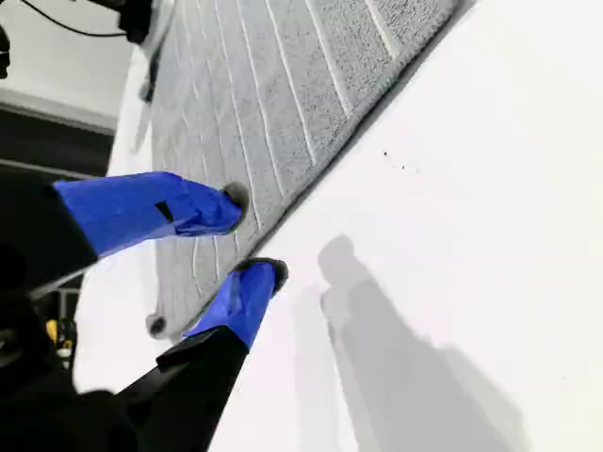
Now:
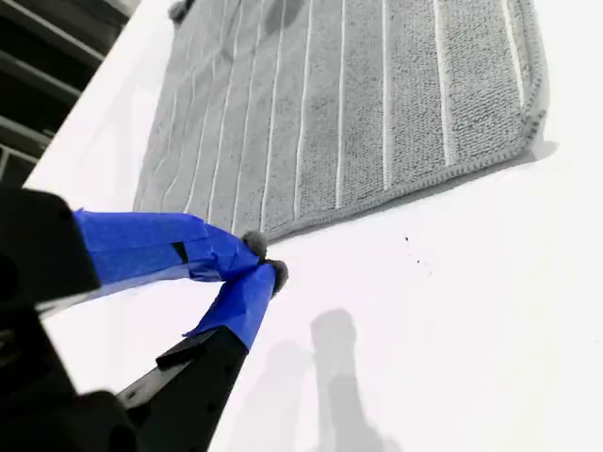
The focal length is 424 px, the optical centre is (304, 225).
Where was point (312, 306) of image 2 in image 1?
[323, 269]
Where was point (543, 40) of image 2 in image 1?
out of view
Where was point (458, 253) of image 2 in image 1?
[437, 134]
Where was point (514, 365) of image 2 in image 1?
[538, 208]
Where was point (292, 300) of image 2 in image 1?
[305, 275]
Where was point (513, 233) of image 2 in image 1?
[482, 80]
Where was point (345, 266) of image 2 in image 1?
[339, 213]
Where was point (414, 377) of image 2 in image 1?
[441, 281]
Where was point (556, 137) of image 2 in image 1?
out of view
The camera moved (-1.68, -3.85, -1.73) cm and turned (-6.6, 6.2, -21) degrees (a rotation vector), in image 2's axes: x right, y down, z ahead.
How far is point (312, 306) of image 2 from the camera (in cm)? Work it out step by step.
Match in image 1: (323, 269)
Lens distortion: small
Without the rotation = (323, 269) rotated by (6.6, -6.2, 21) degrees = (270, 217)
Disparity in y = 217 - 306 = -89 px
Pixels from centre = 217 - 225 = -8 px
Depth = (focal length * move down - pixels from centre * move ahead) / disparity = (424 * (-3.85) - (-8) * (-1.73)) / (-89) = (-1632.4 - 13.84) / (-89) = -1646.24 / (-89) = 18.5 cm
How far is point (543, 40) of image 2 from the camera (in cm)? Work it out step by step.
Match in image 1: out of view, so can't triangulate
Estimated depth ≈ 15.2 cm
